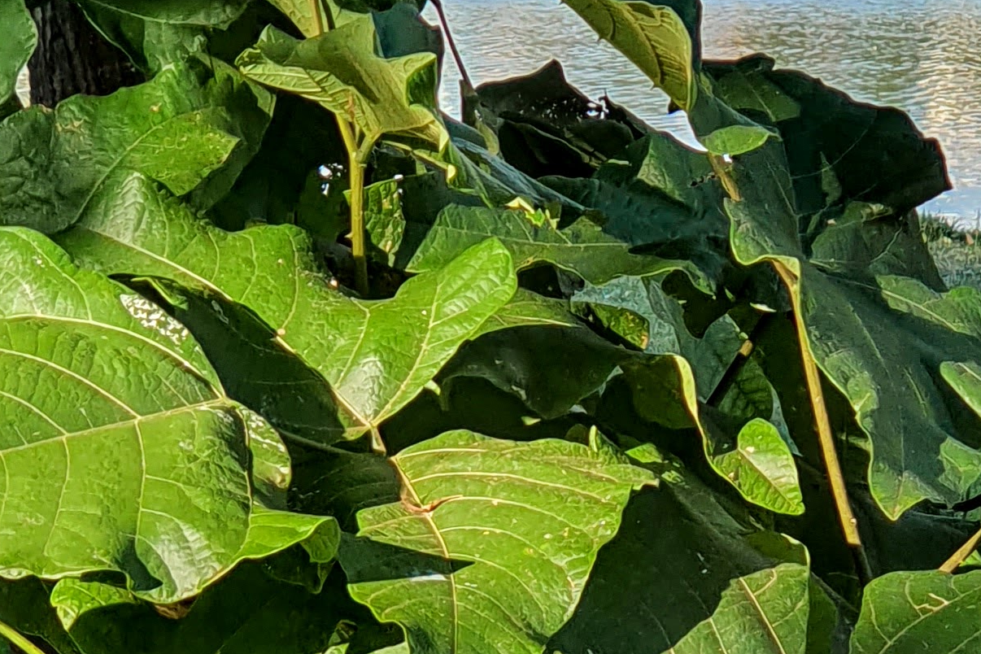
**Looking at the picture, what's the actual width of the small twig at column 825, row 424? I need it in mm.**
5

